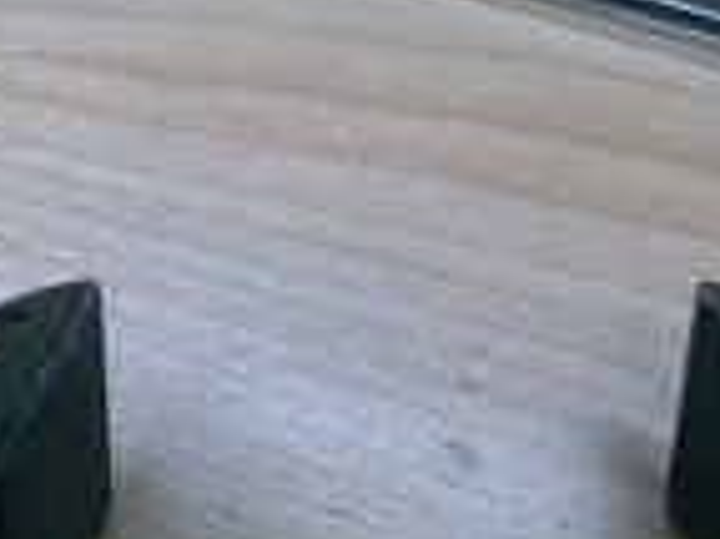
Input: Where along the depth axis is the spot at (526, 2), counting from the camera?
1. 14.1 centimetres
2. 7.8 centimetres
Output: 1
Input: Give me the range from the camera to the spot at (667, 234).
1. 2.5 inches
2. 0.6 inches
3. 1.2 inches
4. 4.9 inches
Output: 4
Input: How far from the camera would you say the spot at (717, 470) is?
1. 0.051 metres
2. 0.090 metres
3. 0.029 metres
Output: 2
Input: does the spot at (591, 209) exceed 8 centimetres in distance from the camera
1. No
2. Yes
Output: 2
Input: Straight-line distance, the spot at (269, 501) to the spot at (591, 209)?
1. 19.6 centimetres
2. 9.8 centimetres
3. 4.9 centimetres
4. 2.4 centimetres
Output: 3
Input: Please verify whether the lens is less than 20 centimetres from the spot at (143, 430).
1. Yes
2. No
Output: 1
